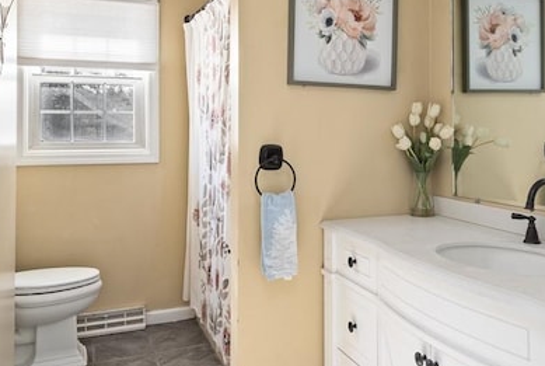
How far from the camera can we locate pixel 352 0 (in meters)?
2.05

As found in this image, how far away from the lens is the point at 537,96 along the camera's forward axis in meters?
1.69

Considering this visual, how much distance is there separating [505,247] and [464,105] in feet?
2.22

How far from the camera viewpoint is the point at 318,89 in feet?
6.76

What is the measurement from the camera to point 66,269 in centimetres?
314

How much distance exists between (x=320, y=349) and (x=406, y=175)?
821mm

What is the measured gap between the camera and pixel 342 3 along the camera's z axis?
6.69 ft

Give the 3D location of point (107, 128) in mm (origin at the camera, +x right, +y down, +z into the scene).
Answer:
(-1056, -363, 3414)

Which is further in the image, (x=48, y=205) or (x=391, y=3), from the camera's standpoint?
(x=48, y=205)

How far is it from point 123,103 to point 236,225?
176 cm

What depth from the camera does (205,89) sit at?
300 centimetres

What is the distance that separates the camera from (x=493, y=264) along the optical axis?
1.63 meters

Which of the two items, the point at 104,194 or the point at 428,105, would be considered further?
the point at 104,194

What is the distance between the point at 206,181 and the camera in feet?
9.98

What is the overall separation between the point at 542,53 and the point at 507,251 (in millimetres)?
704

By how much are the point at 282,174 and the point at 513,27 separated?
106 cm

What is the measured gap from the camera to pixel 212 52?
2793 mm

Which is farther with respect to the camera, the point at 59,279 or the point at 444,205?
the point at 59,279

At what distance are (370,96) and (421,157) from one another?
0.34m

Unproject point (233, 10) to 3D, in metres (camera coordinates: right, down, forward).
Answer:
(-0.15, -0.69, 1.99)

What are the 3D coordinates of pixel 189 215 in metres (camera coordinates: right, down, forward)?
(-0.53, 0.20, 3.42)
